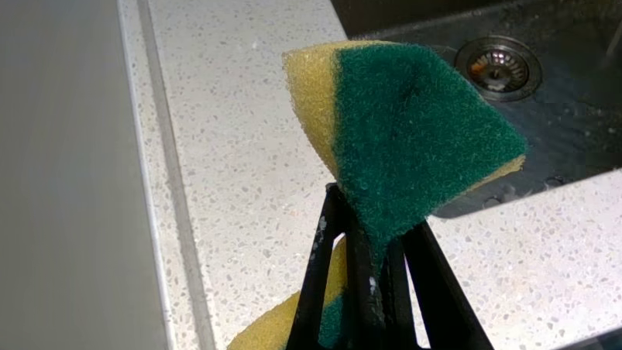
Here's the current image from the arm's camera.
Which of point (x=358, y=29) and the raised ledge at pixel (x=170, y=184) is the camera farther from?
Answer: Point (x=358, y=29)
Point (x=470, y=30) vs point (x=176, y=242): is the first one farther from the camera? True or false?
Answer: True
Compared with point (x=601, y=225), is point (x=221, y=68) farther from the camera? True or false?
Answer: True
